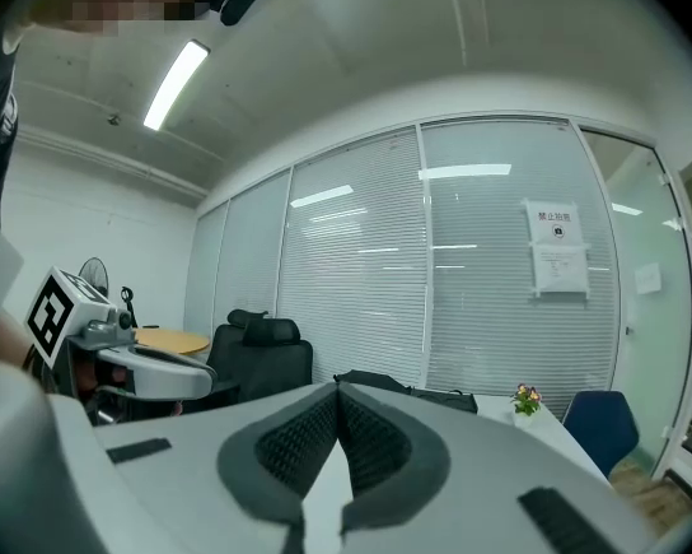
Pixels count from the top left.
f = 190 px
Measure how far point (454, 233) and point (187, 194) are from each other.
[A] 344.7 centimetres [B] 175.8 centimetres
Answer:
A
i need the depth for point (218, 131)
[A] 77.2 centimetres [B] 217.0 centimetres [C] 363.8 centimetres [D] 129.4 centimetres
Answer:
B
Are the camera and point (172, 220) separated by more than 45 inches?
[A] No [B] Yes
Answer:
B
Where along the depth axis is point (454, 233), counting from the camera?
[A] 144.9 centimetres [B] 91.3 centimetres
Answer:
B
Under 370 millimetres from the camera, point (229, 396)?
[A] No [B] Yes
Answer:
A
